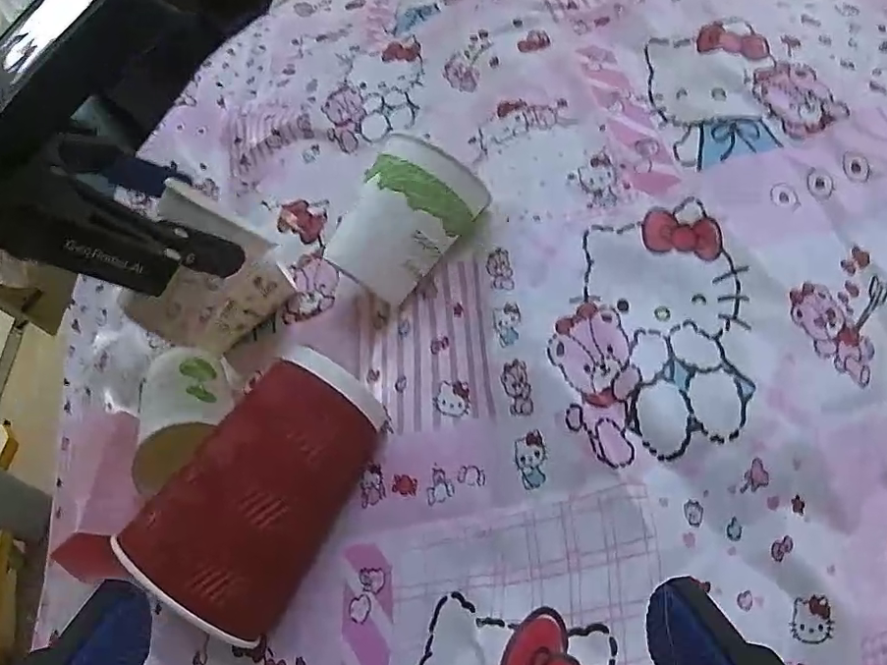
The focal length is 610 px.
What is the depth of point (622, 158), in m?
0.307
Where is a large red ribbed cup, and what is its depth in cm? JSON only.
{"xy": [228, 540], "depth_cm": 24.8}
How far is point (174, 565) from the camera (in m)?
0.239
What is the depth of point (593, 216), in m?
0.301
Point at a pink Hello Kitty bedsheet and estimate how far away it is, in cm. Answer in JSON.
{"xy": [823, 305], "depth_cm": 21.1}
